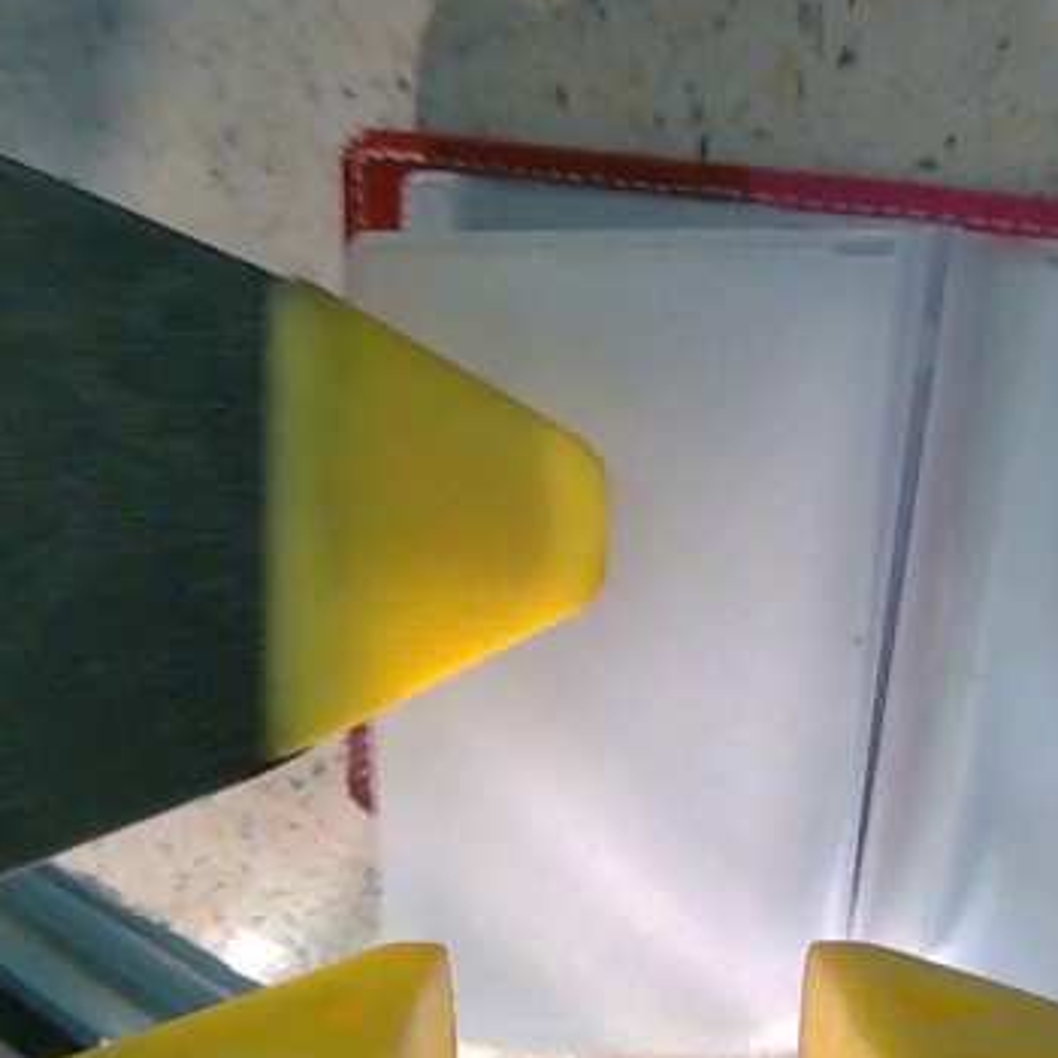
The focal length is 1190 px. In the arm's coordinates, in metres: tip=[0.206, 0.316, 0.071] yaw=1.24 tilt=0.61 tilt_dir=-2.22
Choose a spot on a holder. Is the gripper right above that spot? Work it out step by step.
Holder: pixel (636, 736)
Spot straight below the gripper: (877, 760)
Gap right in the image ≈ -0.031 m
Gap up in the image ≈ -0.004 m
Image right, in the arm's axes = (cos(yaw), sin(yaw)) = (cos(1.24), sin(1.24)) = (0.325, 0.946)
Image up, in the arm's axes = (-sin(yaw), cos(yaw)) = (-0.946, 0.325)
Move = gap right × image right + gap up × image up = -0.031 × (0.325, 0.946) + (-0.004) × (-0.946, 0.325) = (-0.006, -0.031) m
New position = tip + move = (0.206, 0.316) + (-0.006, -0.031) = (0.200, 0.285) m
Distance to move = √((-0.006)² + (-0.031)²) = 0.032 m
Lined up (within 0.02 m)? 0.032 ≥ 0.02, so no
